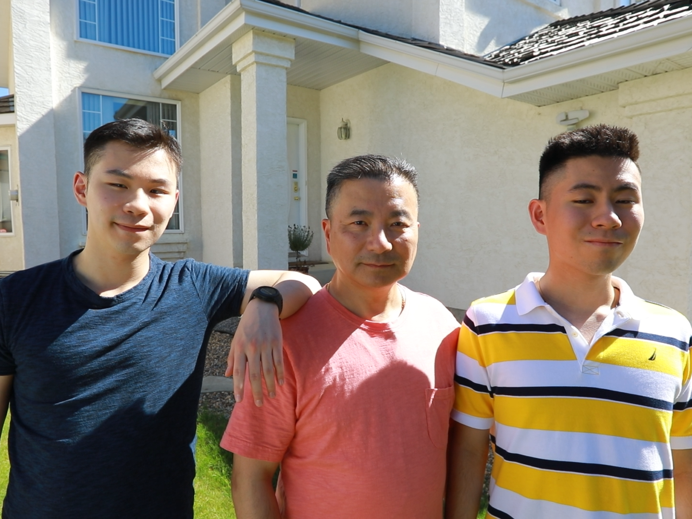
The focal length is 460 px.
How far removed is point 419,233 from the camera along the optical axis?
713 cm

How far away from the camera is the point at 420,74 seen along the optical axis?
6791mm

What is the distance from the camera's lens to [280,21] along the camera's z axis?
5706 mm

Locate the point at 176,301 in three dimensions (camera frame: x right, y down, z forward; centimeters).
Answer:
(-61, 15, 161)

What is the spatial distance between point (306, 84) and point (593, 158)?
737 cm

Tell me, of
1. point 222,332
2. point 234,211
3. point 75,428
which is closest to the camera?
point 75,428

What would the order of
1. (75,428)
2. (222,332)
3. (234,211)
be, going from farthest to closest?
(234,211) > (222,332) > (75,428)

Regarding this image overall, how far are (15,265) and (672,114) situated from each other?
13124 mm

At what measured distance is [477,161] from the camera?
20.4 feet

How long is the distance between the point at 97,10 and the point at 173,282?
27.3 feet

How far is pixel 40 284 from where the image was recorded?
1439 mm

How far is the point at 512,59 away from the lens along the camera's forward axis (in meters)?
5.54

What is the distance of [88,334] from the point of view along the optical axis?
1.40 metres

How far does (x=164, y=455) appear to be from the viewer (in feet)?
4.90

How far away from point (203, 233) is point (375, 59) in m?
4.42

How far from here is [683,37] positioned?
3866 mm

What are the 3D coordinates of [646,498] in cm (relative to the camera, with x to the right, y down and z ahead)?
(83, 66, 133)

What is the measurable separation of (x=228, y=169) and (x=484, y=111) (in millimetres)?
4042

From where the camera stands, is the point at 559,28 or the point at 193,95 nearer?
the point at 559,28

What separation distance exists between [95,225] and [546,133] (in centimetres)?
534

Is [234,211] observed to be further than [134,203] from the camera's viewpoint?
Yes

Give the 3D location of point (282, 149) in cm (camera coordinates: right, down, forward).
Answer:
(-86, -148, 611)

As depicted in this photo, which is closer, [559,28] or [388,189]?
[388,189]
